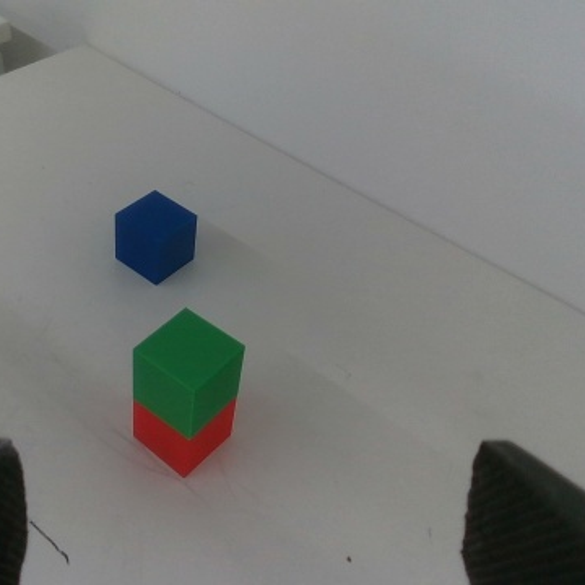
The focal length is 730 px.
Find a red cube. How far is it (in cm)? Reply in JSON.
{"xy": [179, 442], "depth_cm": 47.6}
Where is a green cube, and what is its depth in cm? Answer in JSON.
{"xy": [189, 372], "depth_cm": 43.6}
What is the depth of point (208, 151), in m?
0.782
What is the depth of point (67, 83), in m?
0.857
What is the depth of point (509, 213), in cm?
65.6
